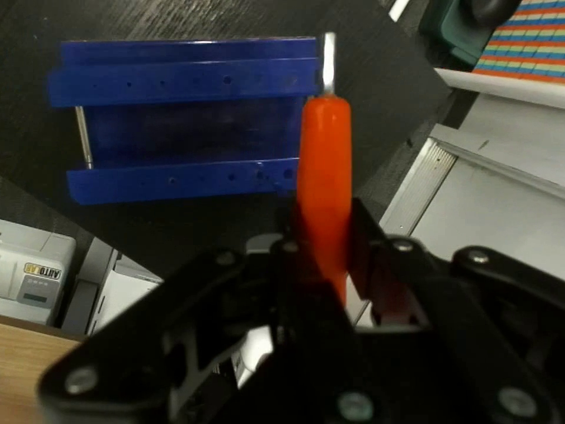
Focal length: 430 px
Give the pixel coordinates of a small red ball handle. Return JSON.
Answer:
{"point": null}
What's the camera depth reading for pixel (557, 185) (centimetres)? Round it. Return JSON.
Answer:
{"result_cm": 124}
